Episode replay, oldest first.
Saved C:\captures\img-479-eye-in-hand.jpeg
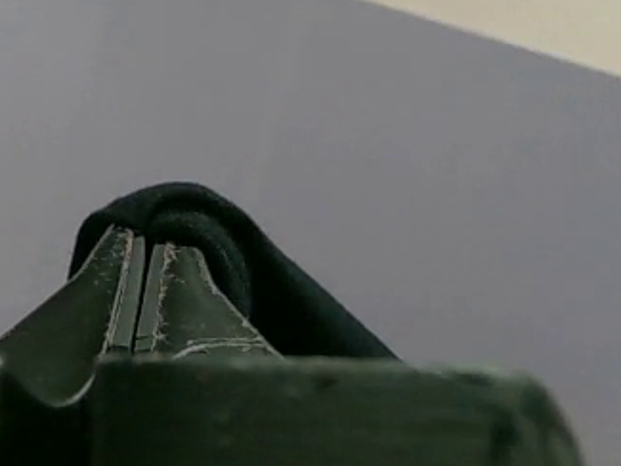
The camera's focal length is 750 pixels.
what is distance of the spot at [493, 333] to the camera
80.6 cm.

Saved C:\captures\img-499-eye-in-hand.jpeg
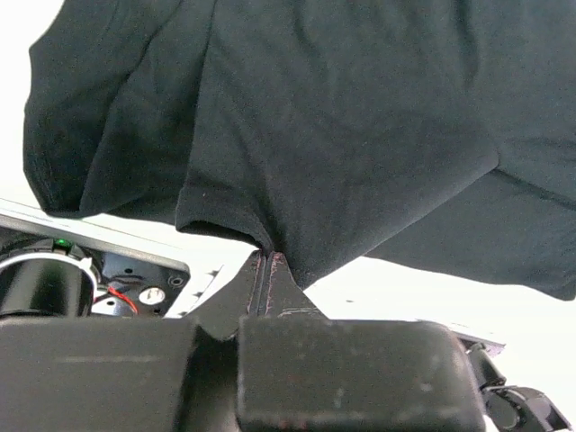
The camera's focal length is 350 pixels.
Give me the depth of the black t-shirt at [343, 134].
25.8 cm.

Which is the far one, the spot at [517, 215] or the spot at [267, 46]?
The spot at [517, 215].

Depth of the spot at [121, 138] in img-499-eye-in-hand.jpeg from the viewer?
21.6 cm.

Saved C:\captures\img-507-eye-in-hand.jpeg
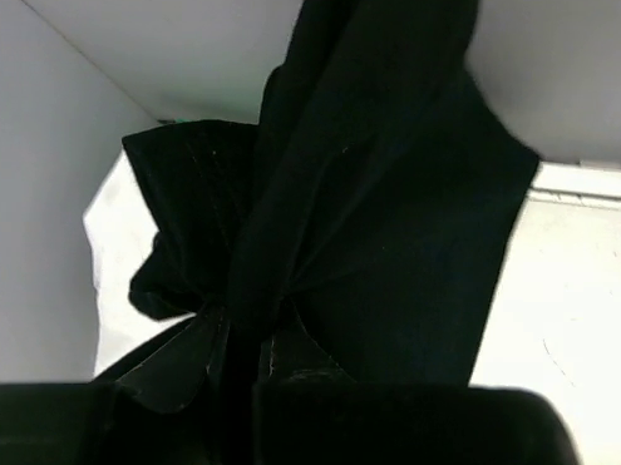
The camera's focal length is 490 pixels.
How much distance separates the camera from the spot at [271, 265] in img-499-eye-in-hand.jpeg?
12.2 cm.

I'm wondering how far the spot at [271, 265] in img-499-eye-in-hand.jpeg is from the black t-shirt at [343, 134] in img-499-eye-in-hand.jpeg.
16.4 cm.

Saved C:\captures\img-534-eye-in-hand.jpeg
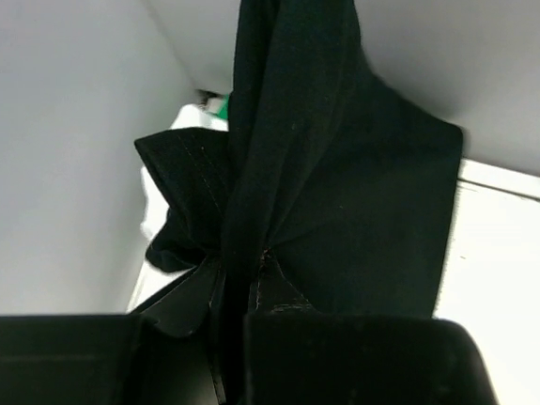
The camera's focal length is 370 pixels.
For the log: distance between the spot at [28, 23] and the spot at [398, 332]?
24.6 cm.

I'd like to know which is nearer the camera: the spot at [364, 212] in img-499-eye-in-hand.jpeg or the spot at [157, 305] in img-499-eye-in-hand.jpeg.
The spot at [364, 212] in img-499-eye-in-hand.jpeg.

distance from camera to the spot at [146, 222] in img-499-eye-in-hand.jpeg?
26.3 cm.

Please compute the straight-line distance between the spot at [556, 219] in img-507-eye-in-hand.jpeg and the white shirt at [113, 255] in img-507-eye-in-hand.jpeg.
32.5 cm.

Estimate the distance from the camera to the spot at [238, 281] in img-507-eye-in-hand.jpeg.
12.8 cm.

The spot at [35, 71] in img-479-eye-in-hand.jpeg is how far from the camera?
68.4 cm.

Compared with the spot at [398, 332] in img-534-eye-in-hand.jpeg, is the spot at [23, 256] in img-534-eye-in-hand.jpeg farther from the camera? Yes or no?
Yes.

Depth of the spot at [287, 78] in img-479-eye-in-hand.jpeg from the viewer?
73.1 cm.

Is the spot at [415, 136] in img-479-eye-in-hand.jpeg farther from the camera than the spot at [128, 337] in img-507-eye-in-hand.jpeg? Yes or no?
Yes.

